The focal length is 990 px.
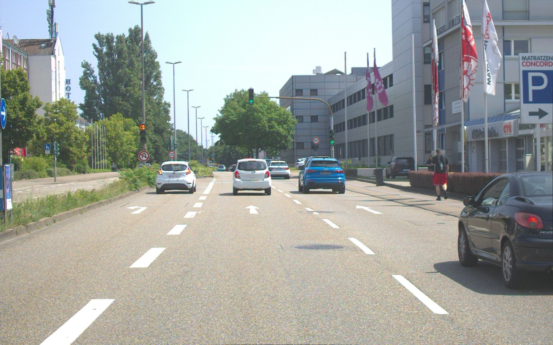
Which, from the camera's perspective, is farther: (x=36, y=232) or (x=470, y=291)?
(x=36, y=232)

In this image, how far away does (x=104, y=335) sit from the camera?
27.8 feet

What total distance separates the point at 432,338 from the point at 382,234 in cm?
1169

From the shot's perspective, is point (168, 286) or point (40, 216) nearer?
point (168, 286)

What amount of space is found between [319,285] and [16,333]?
14.5ft

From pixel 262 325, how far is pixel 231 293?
2195 millimetres

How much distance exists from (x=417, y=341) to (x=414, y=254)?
7590mm

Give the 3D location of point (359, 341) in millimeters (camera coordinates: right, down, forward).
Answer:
(716, 1454, 8374)

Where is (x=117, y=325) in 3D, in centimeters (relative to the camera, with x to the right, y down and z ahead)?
(-146, 144, 916)

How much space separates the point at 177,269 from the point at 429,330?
212 inches

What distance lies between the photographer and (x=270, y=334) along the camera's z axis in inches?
341

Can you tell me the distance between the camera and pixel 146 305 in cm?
1026

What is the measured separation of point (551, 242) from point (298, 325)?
3152 mm

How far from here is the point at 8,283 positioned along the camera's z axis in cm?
1200

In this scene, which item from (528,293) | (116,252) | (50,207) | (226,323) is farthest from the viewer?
(50,207)

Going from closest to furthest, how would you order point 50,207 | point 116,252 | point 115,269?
point 115,269
point 116,252
point 50,207

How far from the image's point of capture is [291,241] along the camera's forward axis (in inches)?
721

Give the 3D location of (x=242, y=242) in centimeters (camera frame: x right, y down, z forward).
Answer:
(-59, 133, 1791)

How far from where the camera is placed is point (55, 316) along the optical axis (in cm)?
959

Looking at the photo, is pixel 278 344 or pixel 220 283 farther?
pixel 220 283

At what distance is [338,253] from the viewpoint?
15.9 meters

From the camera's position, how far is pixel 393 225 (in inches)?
895

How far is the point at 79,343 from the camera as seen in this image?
26.7 ft
